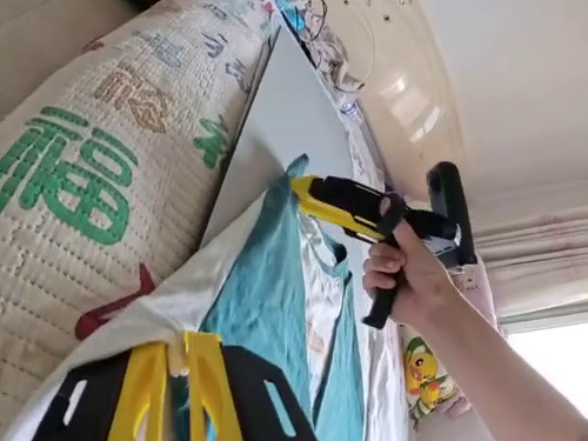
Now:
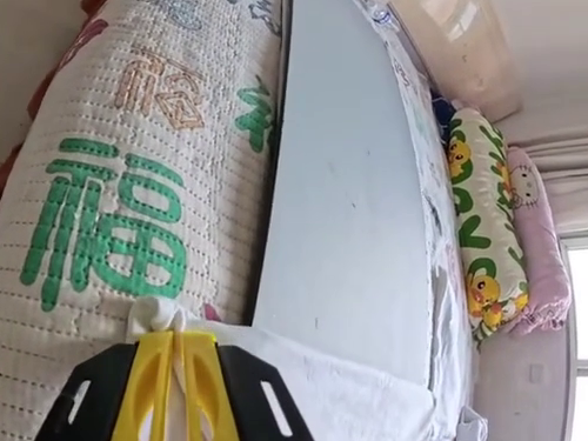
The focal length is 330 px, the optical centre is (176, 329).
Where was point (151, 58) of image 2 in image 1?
[132, 74]
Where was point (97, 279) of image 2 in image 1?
[43, 205]
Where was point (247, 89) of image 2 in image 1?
[209, 121]
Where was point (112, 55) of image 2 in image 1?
[101, 64]
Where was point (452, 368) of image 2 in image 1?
[388, 430]
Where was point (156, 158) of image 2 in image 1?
[119, 138]
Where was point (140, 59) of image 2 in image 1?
[123, 72]
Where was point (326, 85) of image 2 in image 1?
[281, 140]
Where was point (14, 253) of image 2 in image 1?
out of view
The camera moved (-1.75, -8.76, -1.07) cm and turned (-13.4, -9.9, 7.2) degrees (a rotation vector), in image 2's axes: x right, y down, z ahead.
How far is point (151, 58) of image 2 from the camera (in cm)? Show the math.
In image 1: (132, 74)
Lens distortion: too large to triangulate
Depth by eye ≈ 24.5 cm
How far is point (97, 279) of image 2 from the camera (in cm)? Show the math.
In image 1: (43, 205)
Lens distortion: too large to triangulate
Depth by eye ≈ 20.1 cm
